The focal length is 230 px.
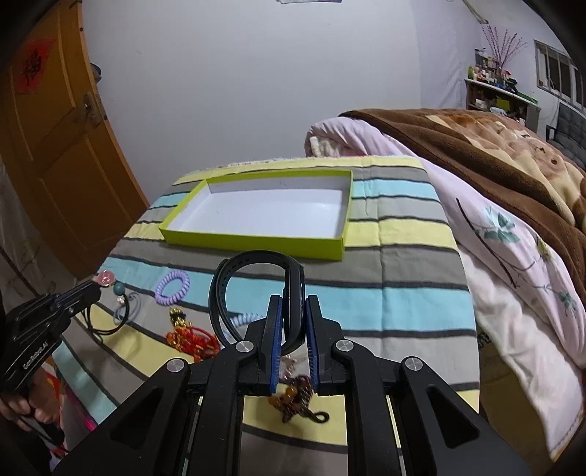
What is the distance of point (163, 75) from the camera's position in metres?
0.827

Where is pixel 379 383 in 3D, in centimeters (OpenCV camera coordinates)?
(2.6, 4.1, 5.4)

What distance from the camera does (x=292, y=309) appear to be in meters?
0.110

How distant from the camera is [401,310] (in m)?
0.187

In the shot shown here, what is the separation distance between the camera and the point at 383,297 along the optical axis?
0.202m

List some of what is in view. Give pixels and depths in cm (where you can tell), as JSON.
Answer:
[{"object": "red-gold bracelet", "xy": [192, 339]}, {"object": "purple coil tie", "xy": [172, 287]}, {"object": "black wristband", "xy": [253, 264]}, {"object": "empty lime-green box", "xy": [256, 244], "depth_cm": 26.2}]

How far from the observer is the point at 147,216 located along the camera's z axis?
42.9 centimetres

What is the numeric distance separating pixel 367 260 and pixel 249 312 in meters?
0.138

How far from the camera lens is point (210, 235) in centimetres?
27.6

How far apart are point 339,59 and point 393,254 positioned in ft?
4.660

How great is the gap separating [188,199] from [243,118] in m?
1.029

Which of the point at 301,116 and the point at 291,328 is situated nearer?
the point at 291,328

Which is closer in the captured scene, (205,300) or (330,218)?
(205,300)

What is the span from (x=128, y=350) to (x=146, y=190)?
137.7cm

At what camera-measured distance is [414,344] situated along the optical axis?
16.2cm

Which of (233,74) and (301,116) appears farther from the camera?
(301,116)

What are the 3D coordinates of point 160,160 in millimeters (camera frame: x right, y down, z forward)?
(-806, -527, 1154)

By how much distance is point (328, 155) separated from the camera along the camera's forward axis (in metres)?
0.648
